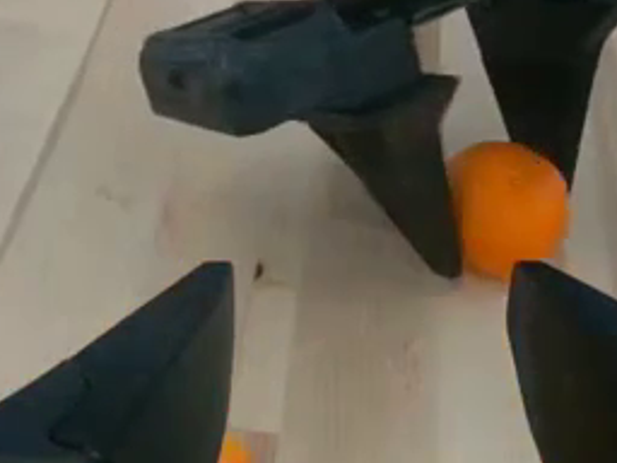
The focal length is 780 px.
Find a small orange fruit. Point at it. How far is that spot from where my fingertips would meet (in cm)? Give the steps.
Where the fingertips would meet: at (386, 297), depth ≈ 11.0 cm
Small orange fruit: at (509, 184), depth ≈ 24.2 cm
Ahead = object depth - fingertip depth = 24.2 - 11.0 = 13.2 cm
Right of the fingertips ≈ 5.1 cm
Down from the fingertips ≈ -1.2 cm
Distance = sqrt(ahead^2 + right^2 + down^2) = sqrt(13.2^2 + 5.1^2 + (-1.2)^2) = 14.2 cm
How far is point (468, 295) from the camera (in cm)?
25.2
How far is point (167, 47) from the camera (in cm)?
19.2
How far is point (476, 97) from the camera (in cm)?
31.3
